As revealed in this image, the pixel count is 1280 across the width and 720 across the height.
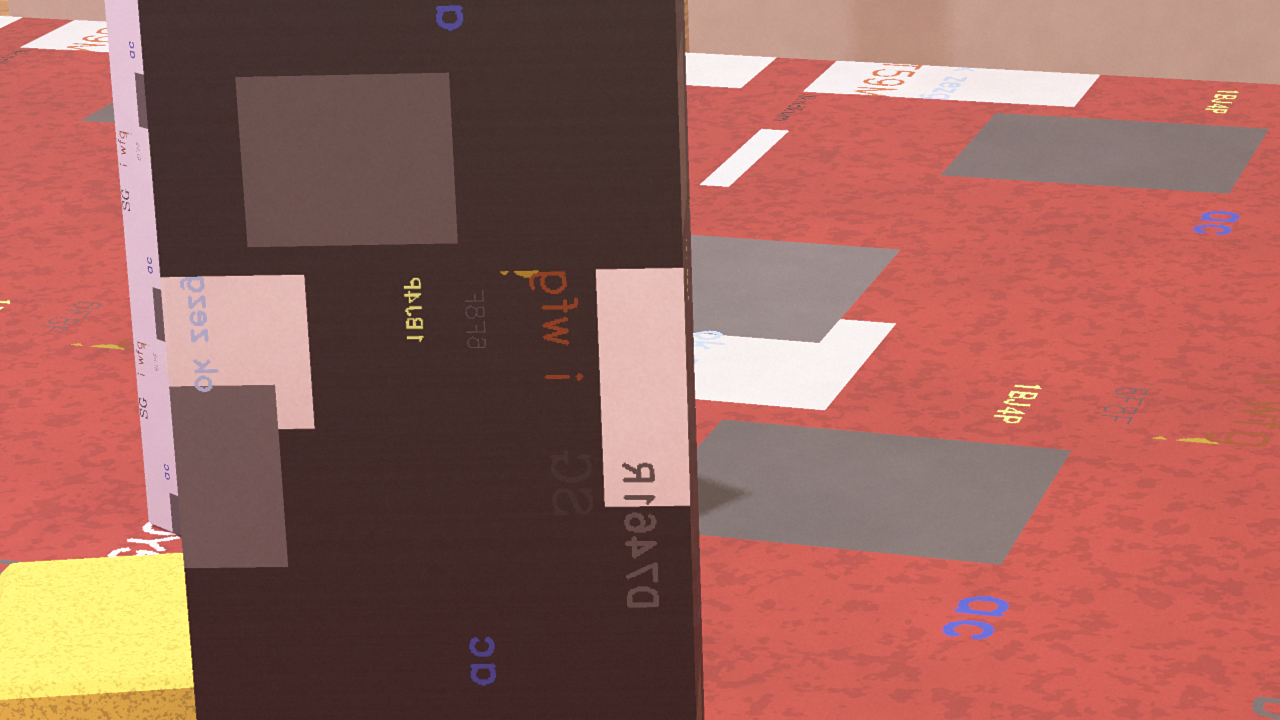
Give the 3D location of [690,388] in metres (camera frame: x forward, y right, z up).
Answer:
(0.584, 0.009, -0.005)

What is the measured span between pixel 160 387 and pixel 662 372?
0.847 feet

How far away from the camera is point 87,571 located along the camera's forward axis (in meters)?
0.706

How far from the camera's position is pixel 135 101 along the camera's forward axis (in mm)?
775

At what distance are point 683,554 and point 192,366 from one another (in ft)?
0.284

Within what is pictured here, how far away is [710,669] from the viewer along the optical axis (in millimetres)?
729

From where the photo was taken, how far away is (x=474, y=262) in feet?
1.839

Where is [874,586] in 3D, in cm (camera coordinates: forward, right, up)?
(76.8, 5.2, -5.0)

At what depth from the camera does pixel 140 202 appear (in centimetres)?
78.4

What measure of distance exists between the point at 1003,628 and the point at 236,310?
9.39 inches

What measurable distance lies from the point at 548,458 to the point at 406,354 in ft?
0.096

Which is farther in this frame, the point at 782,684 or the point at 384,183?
the point at 782,684

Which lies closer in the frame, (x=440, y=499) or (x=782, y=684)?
(x=440, y=499)

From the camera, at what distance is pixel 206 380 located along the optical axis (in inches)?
22.41

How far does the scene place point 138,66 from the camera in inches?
30.34

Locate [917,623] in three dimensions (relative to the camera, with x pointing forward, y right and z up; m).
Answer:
(0.748, 0.060, -0.057)

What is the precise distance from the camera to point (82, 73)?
4.007ft

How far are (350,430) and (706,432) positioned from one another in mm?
298

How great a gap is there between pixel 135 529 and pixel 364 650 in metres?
0.241

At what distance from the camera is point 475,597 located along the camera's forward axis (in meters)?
0.580
